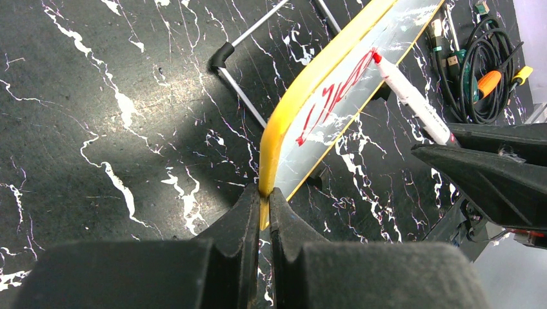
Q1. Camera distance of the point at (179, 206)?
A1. Its depth is about 25cm.

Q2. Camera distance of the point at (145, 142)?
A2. Its depth is about 23cm.

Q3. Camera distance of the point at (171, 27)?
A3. Its depth is about 24cm.

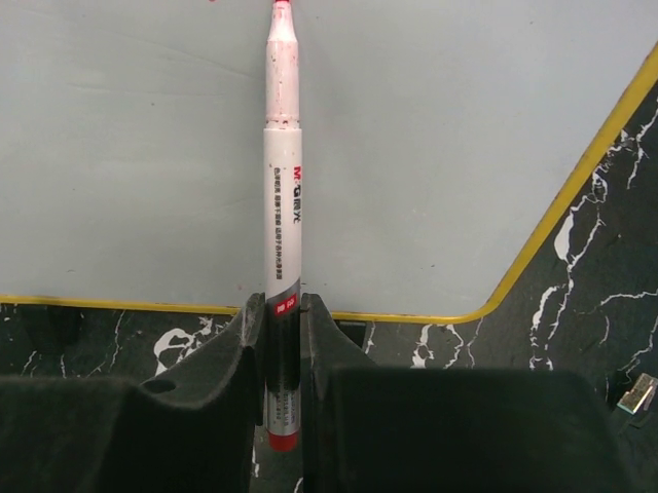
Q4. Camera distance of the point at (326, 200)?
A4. Its depth is about 16cm.

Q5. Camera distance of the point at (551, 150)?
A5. Its depth is about 14cm.

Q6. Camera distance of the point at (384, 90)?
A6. Its depth is about 13cm.

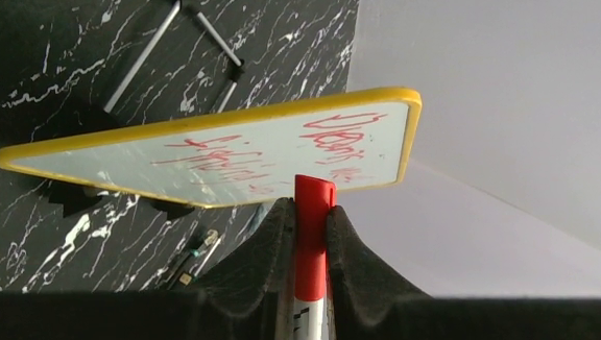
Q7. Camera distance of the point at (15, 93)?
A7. Its depth is about 24cm.

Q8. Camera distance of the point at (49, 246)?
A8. Its depth is about 33cm.

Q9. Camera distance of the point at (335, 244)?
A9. Its depth is about 11cm.

